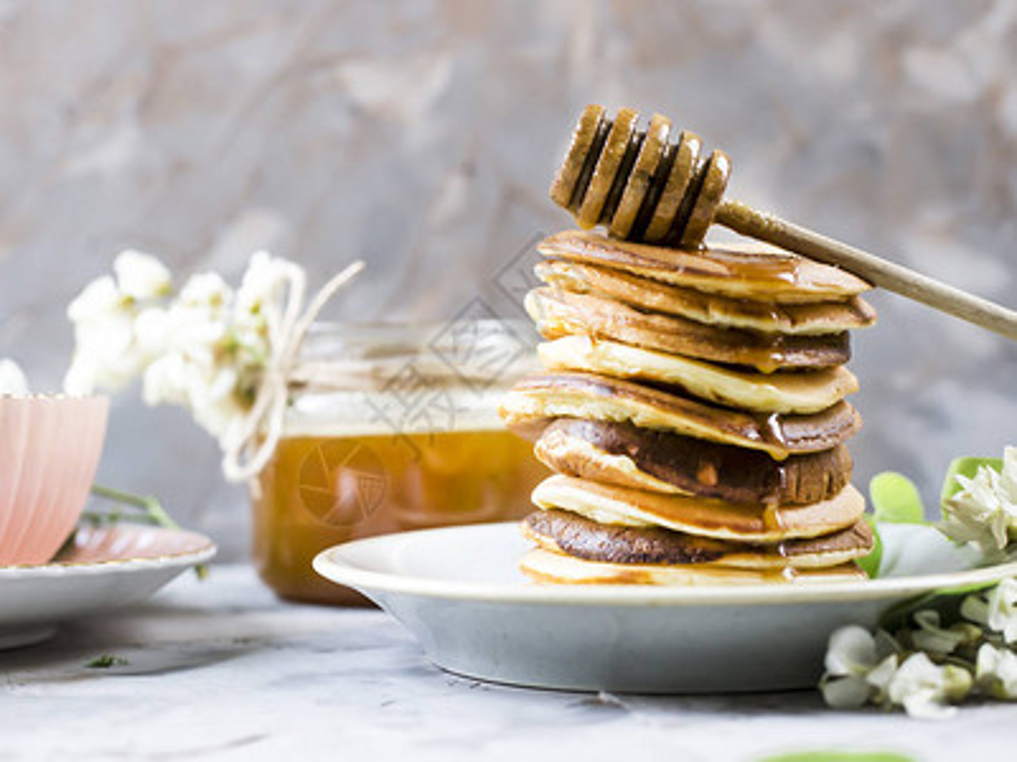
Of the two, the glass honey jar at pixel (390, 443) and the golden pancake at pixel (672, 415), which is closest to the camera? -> Should be the golden pancake.
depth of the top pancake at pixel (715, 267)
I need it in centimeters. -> 57.8 centimeters from the camera.
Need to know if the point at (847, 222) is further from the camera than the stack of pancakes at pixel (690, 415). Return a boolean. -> True
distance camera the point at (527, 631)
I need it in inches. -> Maybe 22.2 inches.
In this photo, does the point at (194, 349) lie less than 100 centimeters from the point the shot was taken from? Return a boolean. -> True
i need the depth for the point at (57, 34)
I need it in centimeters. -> Somewhere near 93.3 centimeters.
